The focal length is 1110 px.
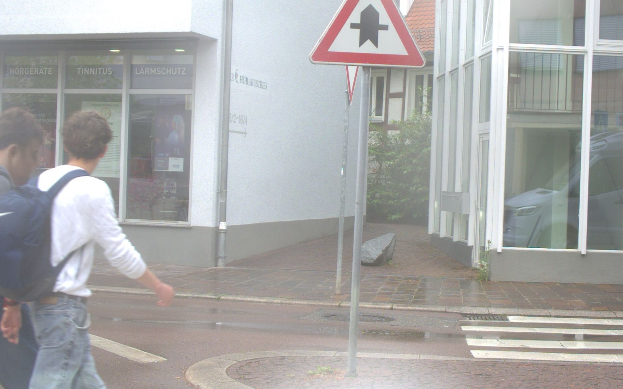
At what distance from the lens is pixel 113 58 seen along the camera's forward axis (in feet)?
60.9

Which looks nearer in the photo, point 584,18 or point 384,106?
point 584,18

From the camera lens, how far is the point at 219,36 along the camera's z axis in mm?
16298

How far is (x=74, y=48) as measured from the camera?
17.0 metres

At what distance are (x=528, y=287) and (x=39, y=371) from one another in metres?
12.1

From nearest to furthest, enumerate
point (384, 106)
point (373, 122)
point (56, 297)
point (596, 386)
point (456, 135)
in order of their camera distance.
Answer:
point (56, 297)
point (596, 386)
point (456, 135)
point (373, 122)
point (384, 106)

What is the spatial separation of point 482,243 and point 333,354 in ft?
26.9

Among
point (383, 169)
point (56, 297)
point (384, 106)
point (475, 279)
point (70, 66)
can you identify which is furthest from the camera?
point (384, 106)

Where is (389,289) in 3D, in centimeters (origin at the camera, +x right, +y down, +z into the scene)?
(107, 131, 1484)

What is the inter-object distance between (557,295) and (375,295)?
3.26 meters

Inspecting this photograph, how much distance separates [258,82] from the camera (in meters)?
17.9

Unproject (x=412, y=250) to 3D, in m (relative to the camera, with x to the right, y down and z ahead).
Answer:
(1.85, 1.07, 19.92)

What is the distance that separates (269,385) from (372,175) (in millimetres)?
16866

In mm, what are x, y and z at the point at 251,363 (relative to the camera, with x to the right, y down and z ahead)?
(-455, 1360, 8806)

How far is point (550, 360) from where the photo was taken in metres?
9.67

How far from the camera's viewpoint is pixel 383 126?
87.2ft

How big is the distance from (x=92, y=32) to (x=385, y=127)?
1153 cm

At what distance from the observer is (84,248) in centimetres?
452

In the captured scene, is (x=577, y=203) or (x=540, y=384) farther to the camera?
(x=577, y=203)

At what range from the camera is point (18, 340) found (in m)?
4.56

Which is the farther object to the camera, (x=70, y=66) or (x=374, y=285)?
(x=70, y=66)

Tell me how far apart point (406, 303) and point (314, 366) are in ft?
16.7

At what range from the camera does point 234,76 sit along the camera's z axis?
55.0ft
